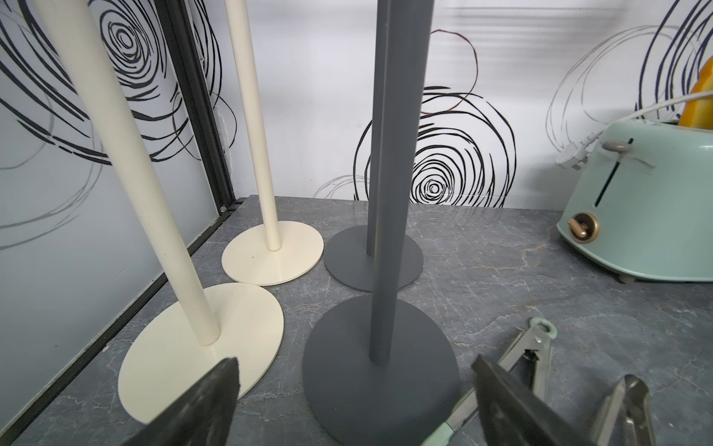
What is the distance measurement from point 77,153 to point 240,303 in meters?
0.24

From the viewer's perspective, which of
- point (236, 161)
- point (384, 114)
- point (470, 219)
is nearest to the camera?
point (384, 114)

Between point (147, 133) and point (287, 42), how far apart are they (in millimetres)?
253

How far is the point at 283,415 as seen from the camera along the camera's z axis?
195 mm

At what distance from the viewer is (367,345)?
0.24 meters

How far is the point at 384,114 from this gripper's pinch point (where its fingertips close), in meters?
0.10

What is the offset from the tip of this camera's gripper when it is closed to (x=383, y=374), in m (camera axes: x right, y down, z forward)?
(0.026, 0.073, 0.126)

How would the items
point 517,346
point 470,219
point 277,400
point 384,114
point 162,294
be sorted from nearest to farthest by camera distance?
point 384,114
point 277,400
point 517,346
point 162,294
point 470,219

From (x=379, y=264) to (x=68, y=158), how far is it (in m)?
0.35

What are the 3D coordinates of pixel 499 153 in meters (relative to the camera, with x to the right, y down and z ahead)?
(0.275, -0.127, 0.471)

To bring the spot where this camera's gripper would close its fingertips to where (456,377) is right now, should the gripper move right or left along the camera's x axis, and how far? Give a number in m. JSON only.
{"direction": "right", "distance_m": 0.090}

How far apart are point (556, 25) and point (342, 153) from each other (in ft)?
1.24

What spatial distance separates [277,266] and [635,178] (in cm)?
42.8

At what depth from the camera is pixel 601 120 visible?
1.419 ft

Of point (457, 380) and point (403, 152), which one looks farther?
point (457, 380)

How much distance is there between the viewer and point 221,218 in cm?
46.5

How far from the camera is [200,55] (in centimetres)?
42.4

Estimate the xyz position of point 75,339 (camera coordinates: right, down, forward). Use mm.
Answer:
(-307, 117, 274)

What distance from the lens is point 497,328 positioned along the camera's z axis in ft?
0.85

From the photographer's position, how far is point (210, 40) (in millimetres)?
420

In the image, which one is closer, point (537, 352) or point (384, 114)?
point (384, 114)

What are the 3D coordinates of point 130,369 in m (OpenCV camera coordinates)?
(-0.194, 0.117, 0.216)

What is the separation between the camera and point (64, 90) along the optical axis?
0.864ft

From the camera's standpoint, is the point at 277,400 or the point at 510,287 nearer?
the point at 277,400

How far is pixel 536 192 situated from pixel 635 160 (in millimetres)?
228

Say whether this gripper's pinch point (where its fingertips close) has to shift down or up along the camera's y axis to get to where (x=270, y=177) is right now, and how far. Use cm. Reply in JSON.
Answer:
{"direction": "up", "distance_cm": 10.6}

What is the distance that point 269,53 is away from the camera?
0.42 metres
